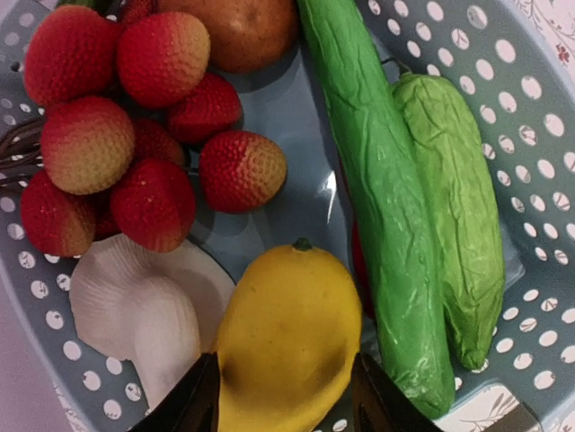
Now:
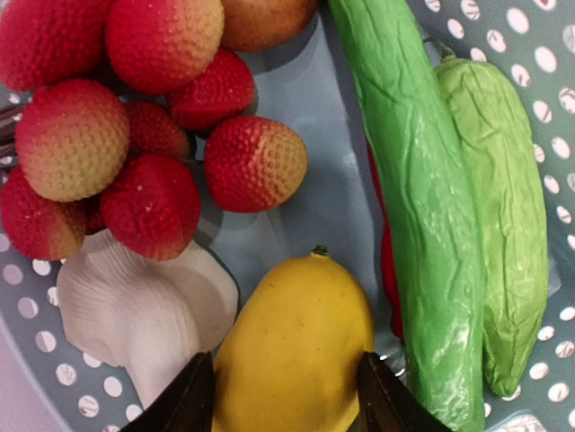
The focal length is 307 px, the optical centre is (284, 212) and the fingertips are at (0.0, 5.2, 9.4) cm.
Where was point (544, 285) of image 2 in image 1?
[498, 263]
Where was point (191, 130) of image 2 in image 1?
[186, 143]
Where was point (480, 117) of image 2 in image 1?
[429, 121]
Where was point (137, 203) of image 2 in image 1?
[141, 196]
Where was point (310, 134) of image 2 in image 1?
[290, 146]
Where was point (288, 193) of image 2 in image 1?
[270, 194]
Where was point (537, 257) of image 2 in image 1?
[489, 238]
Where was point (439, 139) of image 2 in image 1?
[391, 136]
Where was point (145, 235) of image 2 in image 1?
[147, 224]
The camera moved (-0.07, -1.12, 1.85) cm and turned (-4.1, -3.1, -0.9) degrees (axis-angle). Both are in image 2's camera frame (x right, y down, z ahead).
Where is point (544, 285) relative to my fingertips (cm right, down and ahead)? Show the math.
Same point in image 1: (498, 263)
Lens distortion: too large to triangulate
Depth by eye ≈ 8.0 cm
Right of the camera ≈ 9.3 cm
Down from the camera ≈ 2.6 cm
Offset = (right, down, depth) - fingertips = (9.3, 2.6, 8.0) - (0.0, 5.2, 9.4) = (9.3, -2.6, -1.4) cm
Between the fingers? no
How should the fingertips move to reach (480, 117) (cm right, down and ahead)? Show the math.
Same point in image 1: (429, 121)
Lens distortion: too large to triangulate
Depth by eye ≈ 8.1 cm
Right of the camera ≈ 6.2 cm
Down from the camera ≈ -3.0 cm
Offset = (right, down, depth) - fingertips = (6.2, -3.0, 8.1) - (0.0, 5.2, 9.4) = (6.2, -8.2, -1.3) cm
Between the fingers? no
